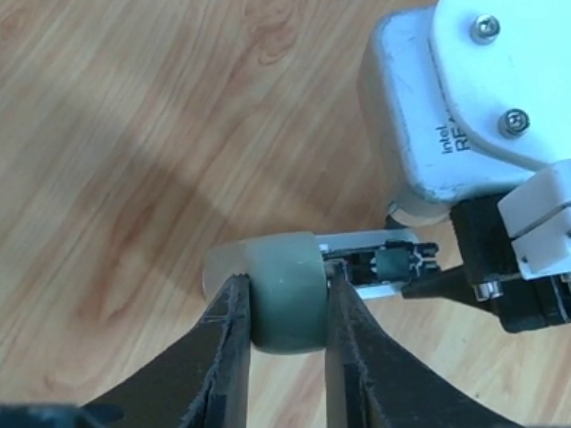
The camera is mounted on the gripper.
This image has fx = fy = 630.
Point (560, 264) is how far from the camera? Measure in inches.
4.1 in
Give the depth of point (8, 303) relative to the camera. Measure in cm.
21.8 cm
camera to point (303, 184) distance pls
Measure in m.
0.277 m
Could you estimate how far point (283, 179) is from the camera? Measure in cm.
27.2 cm
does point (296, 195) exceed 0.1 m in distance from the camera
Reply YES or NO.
YES
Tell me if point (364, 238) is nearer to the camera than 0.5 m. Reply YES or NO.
YES
